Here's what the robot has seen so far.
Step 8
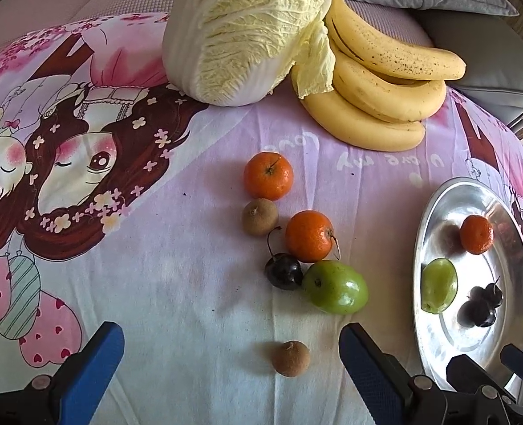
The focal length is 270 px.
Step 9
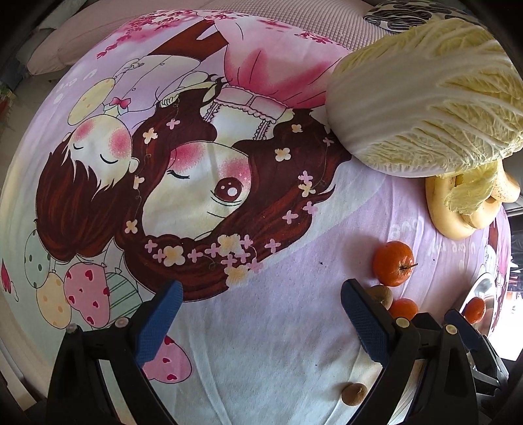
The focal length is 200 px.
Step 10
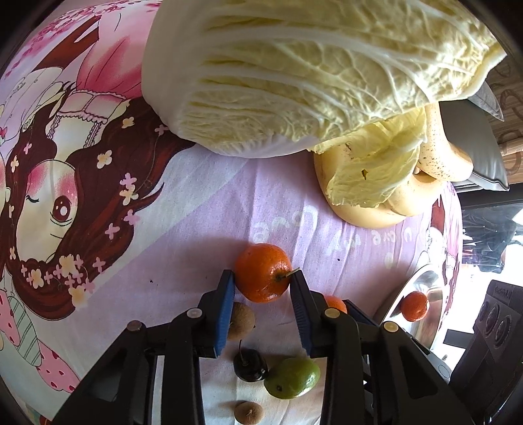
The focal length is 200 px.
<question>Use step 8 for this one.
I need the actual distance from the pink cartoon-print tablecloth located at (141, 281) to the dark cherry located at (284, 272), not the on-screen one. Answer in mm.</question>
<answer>102 mm</answer>
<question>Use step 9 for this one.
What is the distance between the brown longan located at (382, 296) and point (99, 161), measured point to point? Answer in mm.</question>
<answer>263 mm</answer>
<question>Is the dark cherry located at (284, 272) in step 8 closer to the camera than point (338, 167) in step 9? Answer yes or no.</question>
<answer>No</answer>
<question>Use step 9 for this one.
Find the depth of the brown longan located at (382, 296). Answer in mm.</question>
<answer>127 mm</answer>
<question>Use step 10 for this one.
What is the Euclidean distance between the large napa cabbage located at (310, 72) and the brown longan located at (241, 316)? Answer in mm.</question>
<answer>122 mm</answer>
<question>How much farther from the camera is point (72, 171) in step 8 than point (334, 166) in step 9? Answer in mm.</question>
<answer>46 mm</answer>
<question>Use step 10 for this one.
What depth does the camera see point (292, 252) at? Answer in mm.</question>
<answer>146 mm</answer>
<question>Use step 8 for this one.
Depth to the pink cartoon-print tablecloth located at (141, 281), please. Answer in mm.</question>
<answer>177 mm</answer>
